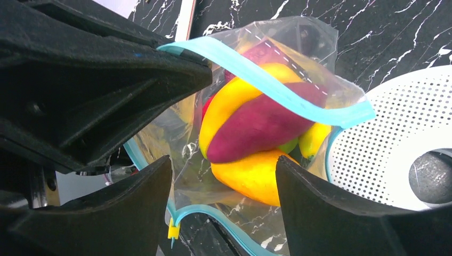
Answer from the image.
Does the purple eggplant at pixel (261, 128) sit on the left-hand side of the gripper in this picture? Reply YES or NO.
NO

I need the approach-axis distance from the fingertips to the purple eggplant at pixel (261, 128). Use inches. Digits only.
1.6

